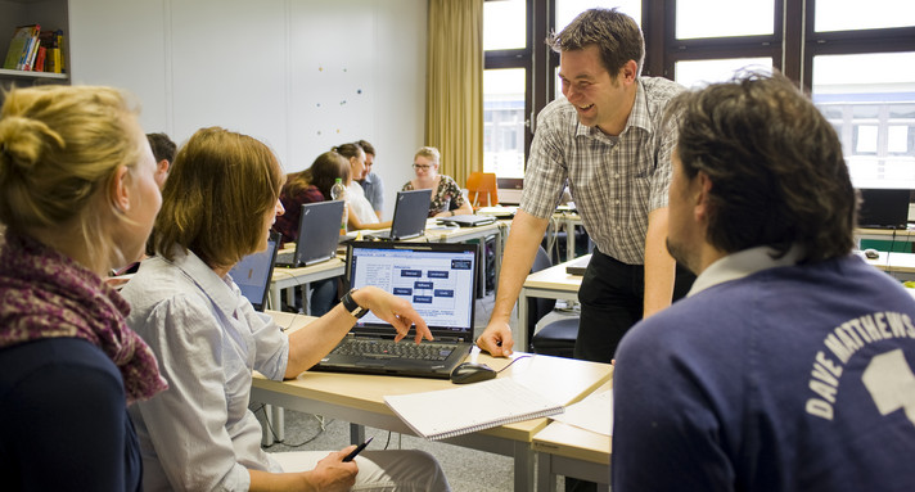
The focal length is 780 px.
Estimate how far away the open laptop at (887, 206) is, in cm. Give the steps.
Edge pixels: (858, 211), (908, 211)
Physical span ≈ 34.7 cm
Apparent span = 908 - 858 = 50 px
Distance from the camera = focal length × physical span / apparent span = 780 × 34.7 / 50 = 541.3 cm
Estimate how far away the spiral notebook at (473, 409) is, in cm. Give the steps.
Edge pixels: (384, 398), (563, 410)
Physical span ≈ 37.5 cm
Apparent span = √((563 - 384)² + (410 - 398)²) = 179 px
Distance from the camera = focal length × physical span / apparent span = 780 × 37.5 / 179 = 163.4 cm
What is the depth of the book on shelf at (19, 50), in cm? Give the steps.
Edge pixels: (28, 25), (17, 70)
Physical span ≈ 28.4 cm
Apparent span = √((28 - 17)² + (70 - 25)²) = 46 px
Distance from the camera = focal length × physical span / apparent span = 780 × 28.4 / 46 = 481.6 cm
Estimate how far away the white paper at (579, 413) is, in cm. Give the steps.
Edge pixels: (550, 417), (612, 417)
Physical span ≈ 12.9 cm
Apparent span = 612 - 550 = 62 px
Distance from the camera = focal length × physical span / apparent span = 780 × 12.9 / 62 = 162.3 cm
